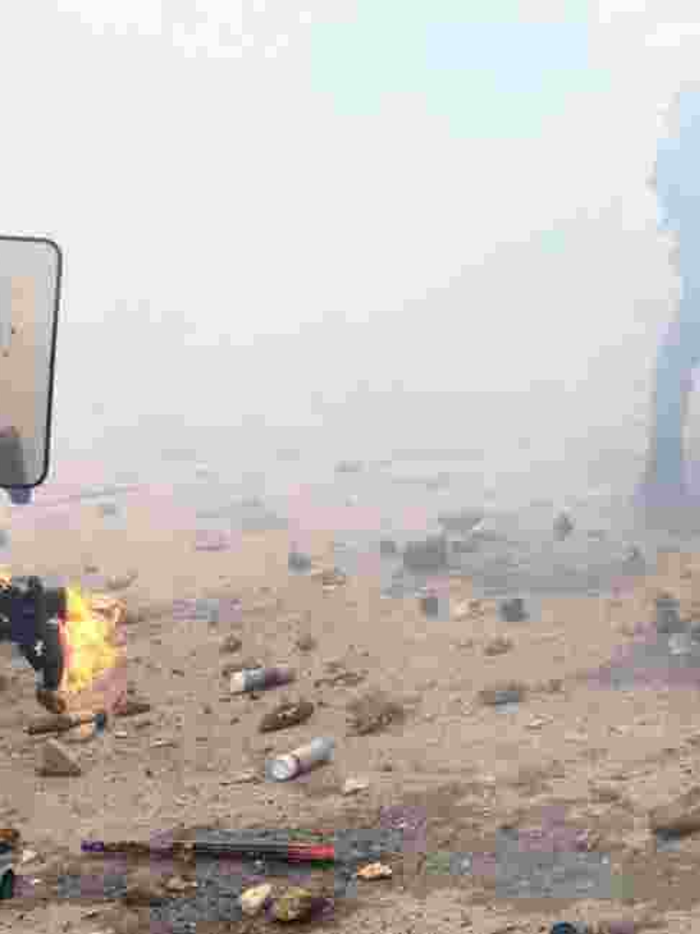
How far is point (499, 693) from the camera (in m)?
3.520
